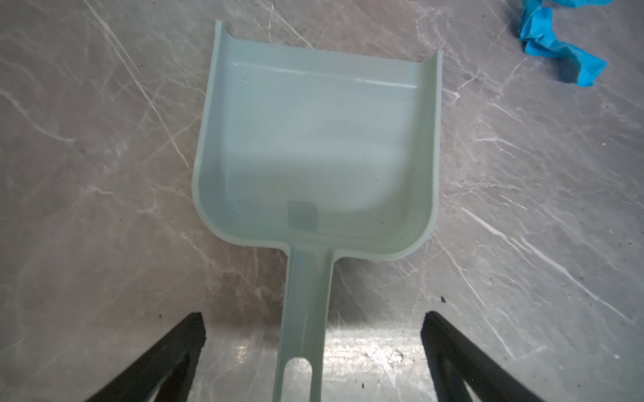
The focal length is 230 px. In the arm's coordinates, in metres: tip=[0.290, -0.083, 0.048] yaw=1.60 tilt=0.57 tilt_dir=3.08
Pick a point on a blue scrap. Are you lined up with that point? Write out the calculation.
Blue scrap: pixel (561, 45)
Spot straight below the gripper: (311, 318)
Offset right in the image ≈ 0.149 m
Offset up in the image ≈ 0.138 m
Image right, in the arm's axes = (cos(yaw), sin(yaw)) = (cos(1.60), sin(1.60)) = (-0.029, 1.000)
Image up, in the arm's axes = (-sin(yaw), cos(yaw)) = (-1.000, -0.029)
Move = offset right × image right + offset up × image up = 0.149 × (-0.029, 1.000) + 0.138 × (-1.000, -0.029) = (-0.142, 0.145) m
Goal = tip + move = (0.290, -0.083) + (-0.142, 0.145) = (0.148, 0.062) m
Distance to move = √((-0.142)² + 0.145²) = 0.203 m
Lined up (within 0.02 m)? 0.203 ≥ 0.02, so no
